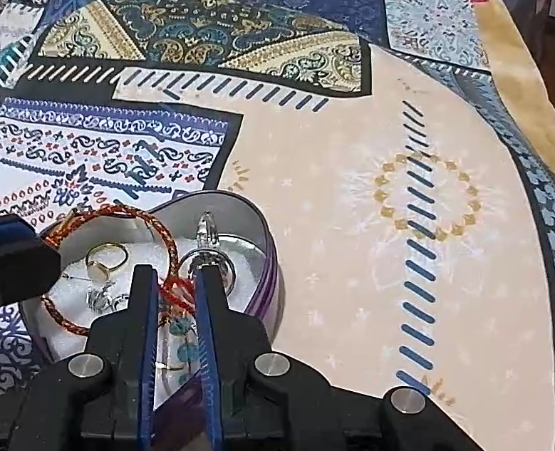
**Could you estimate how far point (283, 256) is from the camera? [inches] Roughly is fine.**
About 7 in

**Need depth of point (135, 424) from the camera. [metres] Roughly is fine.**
About 0.07 m

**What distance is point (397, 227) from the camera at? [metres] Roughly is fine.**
About 0.19 m

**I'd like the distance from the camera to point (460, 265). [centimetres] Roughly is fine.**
About 18 cm

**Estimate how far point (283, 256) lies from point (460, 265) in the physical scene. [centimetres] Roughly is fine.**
About 8 cm

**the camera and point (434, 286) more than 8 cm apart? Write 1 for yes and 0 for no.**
1

